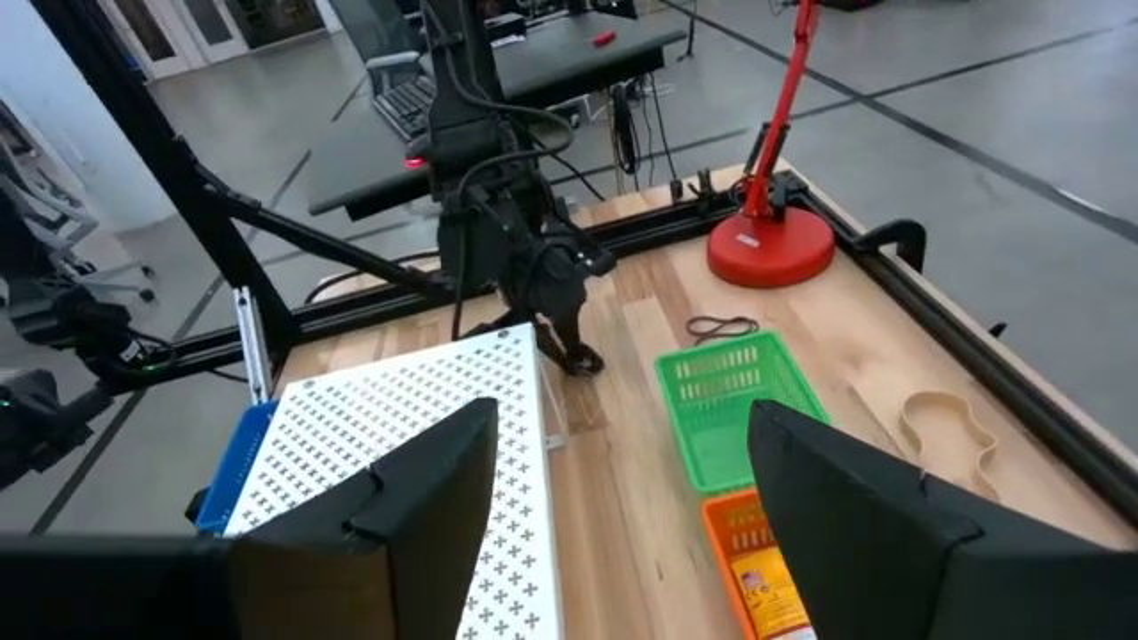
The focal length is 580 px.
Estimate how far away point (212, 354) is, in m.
0.81
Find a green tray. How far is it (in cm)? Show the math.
Position in the image: (724, 374)
Edges: (674, 431), (809, 386)
Apparent size = √((809 - 674)² + (431 - 386)²) = 142 px
True size ≈ 12.8 cm
Depth = focal length × true size / apparent size = 580 × 12.8 / 142 = 52.3 cm
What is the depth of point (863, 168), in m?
2.57
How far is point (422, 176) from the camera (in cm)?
106.5
